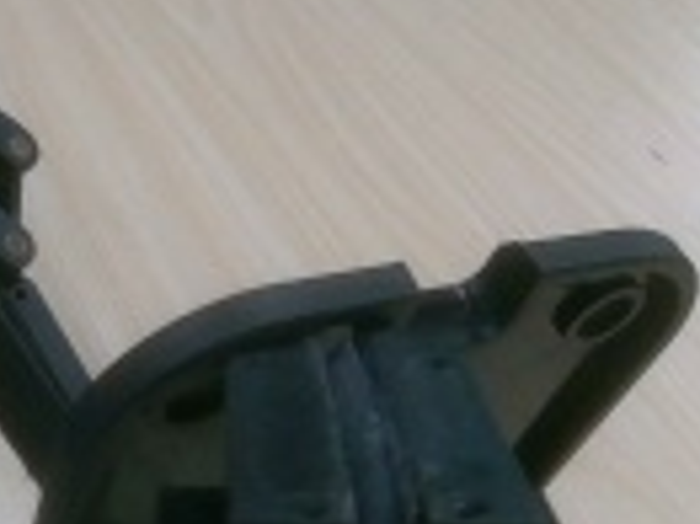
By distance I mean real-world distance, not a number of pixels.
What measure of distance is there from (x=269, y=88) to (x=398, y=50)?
7.1cm

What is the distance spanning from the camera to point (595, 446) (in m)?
0.345

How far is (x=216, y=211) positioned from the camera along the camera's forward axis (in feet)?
1.224

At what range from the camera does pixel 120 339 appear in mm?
319

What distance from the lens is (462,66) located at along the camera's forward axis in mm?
488

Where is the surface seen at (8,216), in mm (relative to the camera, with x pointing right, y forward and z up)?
(-70, 233, 9)

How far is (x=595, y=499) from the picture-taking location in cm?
32.7

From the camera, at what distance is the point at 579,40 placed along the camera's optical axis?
0.537 m

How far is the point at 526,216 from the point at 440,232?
39 mm

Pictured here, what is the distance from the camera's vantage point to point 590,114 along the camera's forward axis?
48.8 centimetres

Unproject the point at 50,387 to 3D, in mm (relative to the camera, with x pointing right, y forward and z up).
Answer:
(-60, 226, -25)

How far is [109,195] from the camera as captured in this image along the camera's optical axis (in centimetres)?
36.4

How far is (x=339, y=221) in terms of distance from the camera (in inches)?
15.28

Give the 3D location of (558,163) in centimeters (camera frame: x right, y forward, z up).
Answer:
(7.7, 45.4, 3.6)
